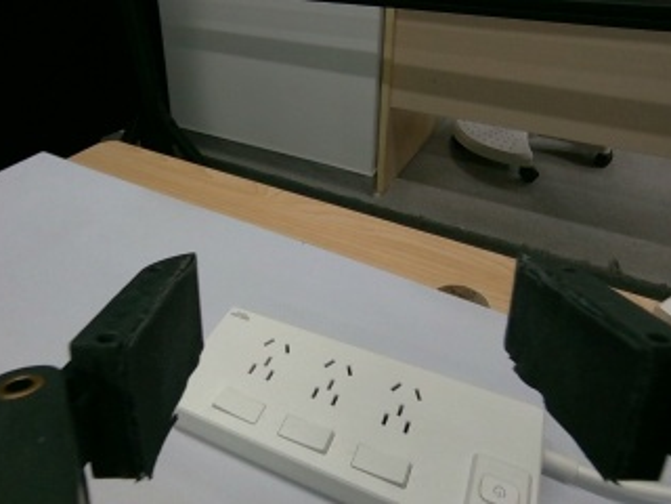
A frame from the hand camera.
| measured depth of the power strip at x=363, y=418 (centimetres) | 26 |
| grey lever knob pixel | Not in frame. |
